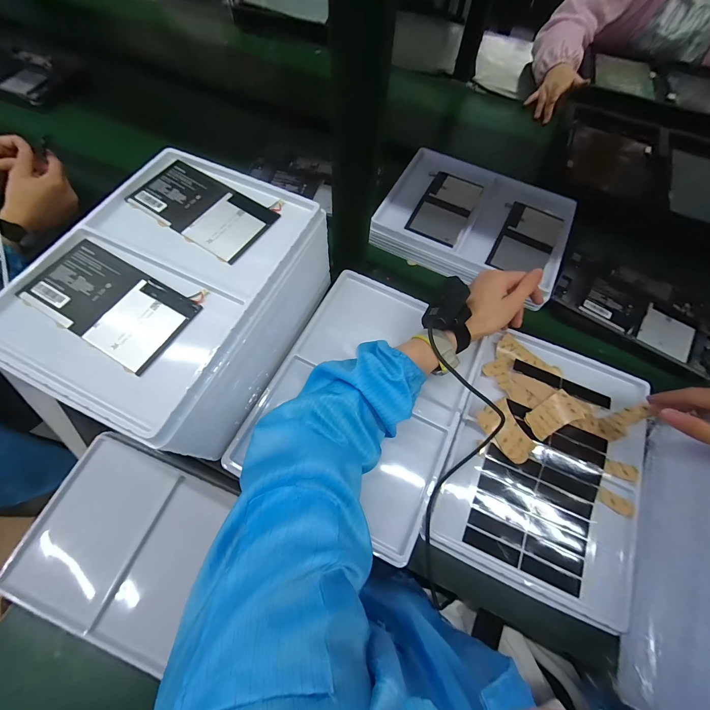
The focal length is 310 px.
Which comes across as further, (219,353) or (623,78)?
(623,78)

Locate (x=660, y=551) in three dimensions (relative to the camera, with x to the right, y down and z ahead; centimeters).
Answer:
(34.7, 22.2, 34.8)

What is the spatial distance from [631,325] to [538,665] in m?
0.498

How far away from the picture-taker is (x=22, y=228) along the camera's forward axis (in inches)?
19.10

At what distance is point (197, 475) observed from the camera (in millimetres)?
527

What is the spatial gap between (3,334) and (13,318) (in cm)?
1.8

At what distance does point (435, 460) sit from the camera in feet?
1.259

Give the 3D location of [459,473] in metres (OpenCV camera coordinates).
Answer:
(0.138, 0.157, 0.406)

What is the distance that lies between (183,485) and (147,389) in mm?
304

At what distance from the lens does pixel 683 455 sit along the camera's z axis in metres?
0.372

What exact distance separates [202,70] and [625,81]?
1631mm

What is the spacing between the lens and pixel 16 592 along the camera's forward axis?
446 millimetres

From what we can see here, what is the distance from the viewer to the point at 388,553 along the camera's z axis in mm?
342

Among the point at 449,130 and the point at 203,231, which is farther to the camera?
the point at 449,130

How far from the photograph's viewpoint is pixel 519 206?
0.583 metres

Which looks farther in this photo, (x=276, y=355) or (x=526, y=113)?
(x=526, y=113)

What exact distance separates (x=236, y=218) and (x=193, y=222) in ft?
0.169

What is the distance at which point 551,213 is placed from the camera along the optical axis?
57.9 centimetres

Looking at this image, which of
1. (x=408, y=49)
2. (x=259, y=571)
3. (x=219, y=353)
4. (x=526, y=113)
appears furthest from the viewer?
(x=408, y=49)

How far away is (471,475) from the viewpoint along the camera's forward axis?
40.3 centimetres

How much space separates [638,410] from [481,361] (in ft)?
0.731

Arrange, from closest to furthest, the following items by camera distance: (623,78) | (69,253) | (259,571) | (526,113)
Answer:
(259,571)
(69,253)
(526,113)
(623,78)

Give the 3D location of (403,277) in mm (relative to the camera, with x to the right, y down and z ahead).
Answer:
(83, -133, 525)
